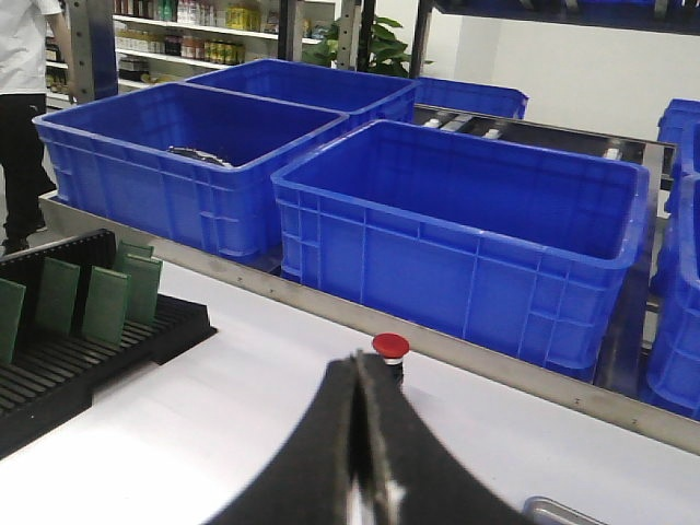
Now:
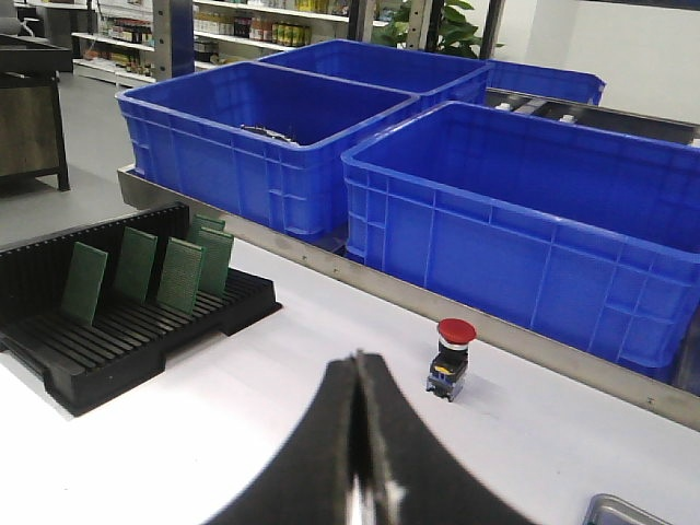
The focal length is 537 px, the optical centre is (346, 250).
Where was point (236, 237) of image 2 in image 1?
[168, 262]
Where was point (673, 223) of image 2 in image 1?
[590, 230]
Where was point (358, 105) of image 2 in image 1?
[288, 125]
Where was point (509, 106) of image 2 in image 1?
[437, 122]
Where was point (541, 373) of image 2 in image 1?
[475, 381]
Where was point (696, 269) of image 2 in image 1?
[608, 274]
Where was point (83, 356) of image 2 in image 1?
[0, 397]
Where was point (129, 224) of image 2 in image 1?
[49, 255]
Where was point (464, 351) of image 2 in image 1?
[399, 365]
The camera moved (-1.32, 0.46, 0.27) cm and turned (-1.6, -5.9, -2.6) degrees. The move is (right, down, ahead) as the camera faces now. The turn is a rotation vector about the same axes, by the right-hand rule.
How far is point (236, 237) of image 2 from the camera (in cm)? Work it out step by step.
Match in image 1: (168, 262)
Lens distortion: small
With the camera's turn undone = (168, 262) rotated by (1.6, 5.9, 2.6) degrees = (228, 240)
Parallax in x = 228 - 236 = -8 px, too small to triangulate
Estimated depth ~ 86.4 cm
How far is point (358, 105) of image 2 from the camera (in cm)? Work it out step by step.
Match in image 1: (288, 125)
Lens distortion: small
With the camera's turn undone = (288, 125) rotated by (1.6, 5.9, 2.6) degrees = (349, 109)
Parallax in x = 349 - 358 = -9 px, too small to triangulate
Estimated depth ~ 99.9 cm
